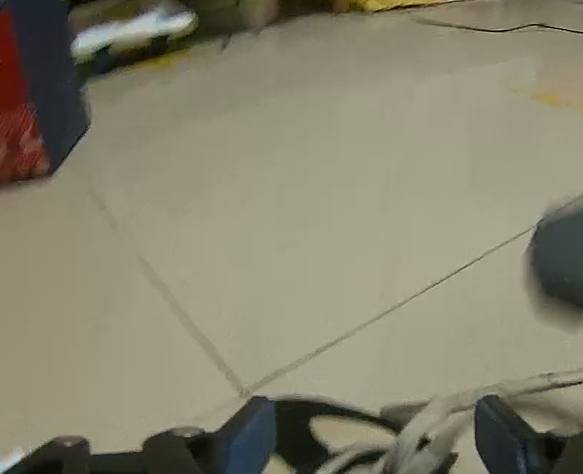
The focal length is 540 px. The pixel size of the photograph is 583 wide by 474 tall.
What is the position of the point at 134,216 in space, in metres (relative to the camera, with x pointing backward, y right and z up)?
(-0.521, -0.155, 0.021)

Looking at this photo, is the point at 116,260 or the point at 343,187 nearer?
the point at 116,260

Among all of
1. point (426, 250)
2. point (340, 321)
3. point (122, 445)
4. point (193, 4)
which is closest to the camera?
point (122, 445)

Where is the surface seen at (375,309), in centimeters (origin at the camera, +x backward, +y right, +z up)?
(-37.2, 5.8, -5.0)

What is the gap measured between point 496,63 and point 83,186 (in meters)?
0.717

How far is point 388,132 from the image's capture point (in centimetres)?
63.4

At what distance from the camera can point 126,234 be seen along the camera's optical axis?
19.35 inches

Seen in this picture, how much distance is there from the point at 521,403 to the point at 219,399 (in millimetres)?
181

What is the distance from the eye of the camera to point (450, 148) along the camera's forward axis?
590 mm

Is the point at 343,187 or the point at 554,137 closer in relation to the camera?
the point at 343,187

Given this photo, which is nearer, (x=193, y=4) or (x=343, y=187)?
(x=343, y=187)

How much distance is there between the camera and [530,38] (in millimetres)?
1084

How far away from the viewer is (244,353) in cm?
34.9

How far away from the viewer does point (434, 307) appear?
0.366 metres

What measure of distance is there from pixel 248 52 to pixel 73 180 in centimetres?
55.5

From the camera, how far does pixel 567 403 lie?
28.1cm

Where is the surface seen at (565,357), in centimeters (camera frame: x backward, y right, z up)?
(-31.1, 17.5, -7.6)

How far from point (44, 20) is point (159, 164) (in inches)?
10.11

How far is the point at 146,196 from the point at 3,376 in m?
0.254

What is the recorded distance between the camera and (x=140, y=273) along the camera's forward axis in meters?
0.437

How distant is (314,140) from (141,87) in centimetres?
44.5

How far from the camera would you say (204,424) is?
30.1cm

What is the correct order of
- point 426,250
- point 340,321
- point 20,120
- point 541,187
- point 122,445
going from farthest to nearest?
point 20,120 → point 541,187 → point 426,250 → point 340,321 → point 122,445
